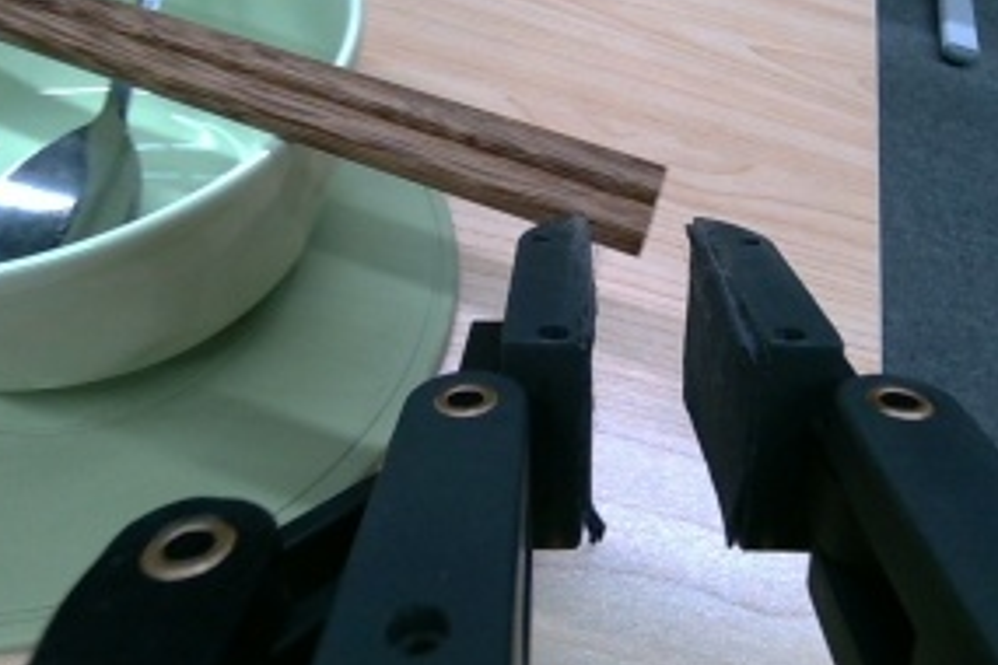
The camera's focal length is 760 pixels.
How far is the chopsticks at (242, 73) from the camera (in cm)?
11.8
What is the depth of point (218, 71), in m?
0.12
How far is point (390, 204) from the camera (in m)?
0.20
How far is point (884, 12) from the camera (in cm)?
151.5
